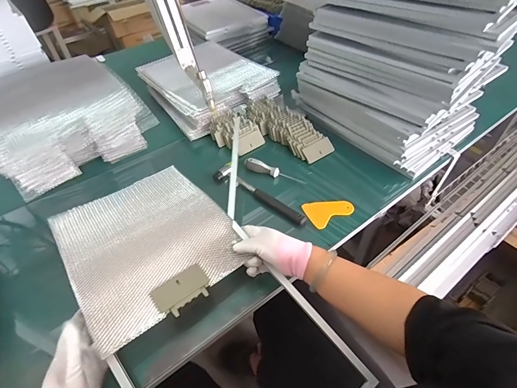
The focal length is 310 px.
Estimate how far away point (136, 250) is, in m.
0.553
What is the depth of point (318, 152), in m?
0.785
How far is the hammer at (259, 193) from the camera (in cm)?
69.3
